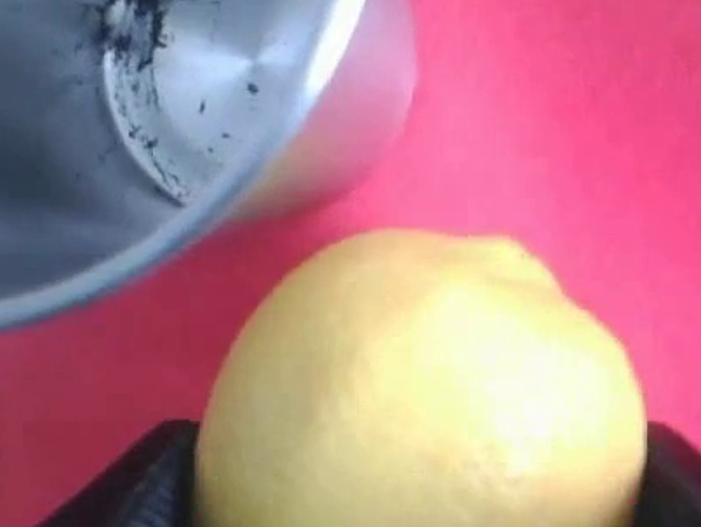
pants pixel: no pants in this image
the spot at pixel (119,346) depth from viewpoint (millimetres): 153
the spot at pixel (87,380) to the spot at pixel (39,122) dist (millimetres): 46
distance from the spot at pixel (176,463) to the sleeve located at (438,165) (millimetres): not in this picture
